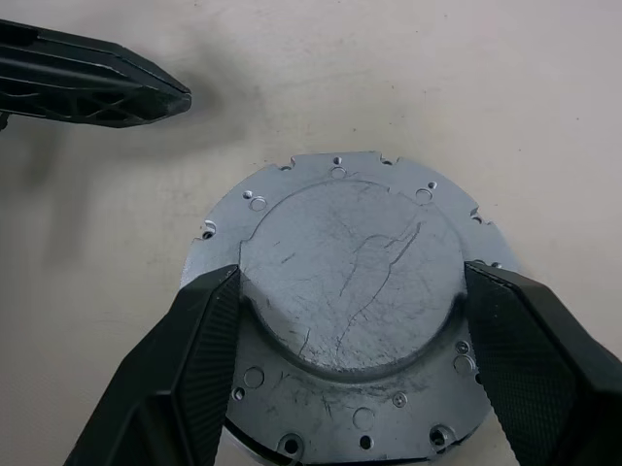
The spot at (248, 247) — depth?
102 mm.
Which one is closer to the lens, the spot at (386, 218) or the spot at (275, 128), in this image?
The spot at (386, 218).
Any idea how far the spot at (153, 265) is from the spot at (225, 418)?
72 mm.
What distance separates the spot at (334, 406) from the camera?
84 mm.
what is distance between the spot at (386, 218) and the spot at (248, 247)
37 mm.
The spot at (225, 418) or the spot at (153, 265), which one's closer?
The spot at (225, 418).
Distance of the spot at (334, 406) relative to the spot at (275, 128)?
124 mm.
What's the camera depth reading for the spot at (503, 250)?
104 mm.
